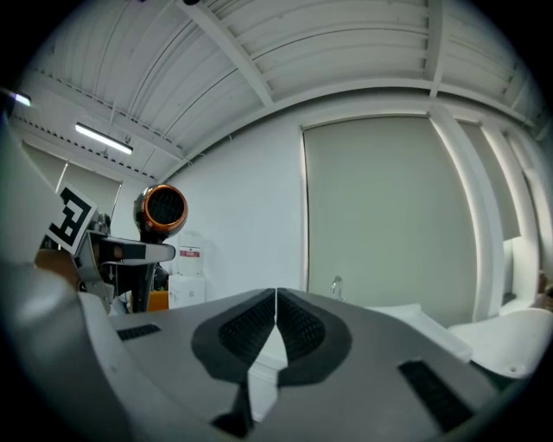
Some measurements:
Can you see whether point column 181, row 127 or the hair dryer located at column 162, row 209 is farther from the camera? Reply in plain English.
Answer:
The more distant is point column 181, row 127.
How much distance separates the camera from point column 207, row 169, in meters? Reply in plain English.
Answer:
About 1.64m.
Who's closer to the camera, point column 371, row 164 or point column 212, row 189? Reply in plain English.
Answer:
Looks like point column 371, row 164.
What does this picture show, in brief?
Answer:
It is a wide fisheye view from a gripper looking up into a white room, with a hair dryer off to the left.
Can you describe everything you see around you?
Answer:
My gripper's grey body and dark, ridged fingers fill the lower part of the view, with the fingertips close together. On the left there is a hair dryer with a copper-coloured rim, near a white panel with a black square marker on it. Behind are white walls, large windows with pale shades drawn down, and a white ceiling with beams and a strip light.
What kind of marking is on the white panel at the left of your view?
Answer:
It has a black-and-white square marker, like a fiducial tag.
